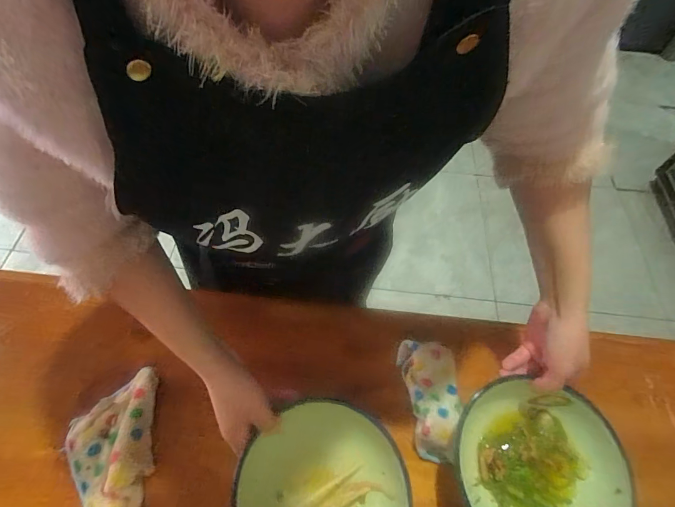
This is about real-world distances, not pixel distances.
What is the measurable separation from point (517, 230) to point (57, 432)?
4.739 feet

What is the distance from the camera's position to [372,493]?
1.437 feet

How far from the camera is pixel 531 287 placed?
1319 mm

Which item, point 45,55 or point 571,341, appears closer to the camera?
point 45,55

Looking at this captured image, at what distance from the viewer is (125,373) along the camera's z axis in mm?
511

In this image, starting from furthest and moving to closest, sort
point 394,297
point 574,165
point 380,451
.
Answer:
point 394,297 → point 380,451 → point 574,165

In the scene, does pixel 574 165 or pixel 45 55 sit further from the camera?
pixel 574 165

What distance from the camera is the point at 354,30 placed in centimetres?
16.8

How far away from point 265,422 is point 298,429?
7.6cm

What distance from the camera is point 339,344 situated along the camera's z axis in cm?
52.9

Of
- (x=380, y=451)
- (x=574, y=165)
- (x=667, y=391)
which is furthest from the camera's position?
(x=667, y=391)

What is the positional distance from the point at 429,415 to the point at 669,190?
1685 millimetres

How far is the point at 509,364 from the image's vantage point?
0.452m

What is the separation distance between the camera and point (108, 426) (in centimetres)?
46.0

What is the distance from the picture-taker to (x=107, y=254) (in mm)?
321

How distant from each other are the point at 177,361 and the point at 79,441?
0.137 m

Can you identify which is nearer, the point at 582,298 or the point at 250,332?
the point at 582,298

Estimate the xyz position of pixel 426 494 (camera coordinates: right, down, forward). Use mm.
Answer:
(101, 278, 463)

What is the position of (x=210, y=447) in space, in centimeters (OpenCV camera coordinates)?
(-16.7, 25.2, 50.4)

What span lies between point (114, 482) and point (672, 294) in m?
1.752

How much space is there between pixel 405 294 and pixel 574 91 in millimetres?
1148

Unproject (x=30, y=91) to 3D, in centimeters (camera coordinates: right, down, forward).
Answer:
(-14.1, -7.4, 16.7)

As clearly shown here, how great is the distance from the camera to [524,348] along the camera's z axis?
46.2cm
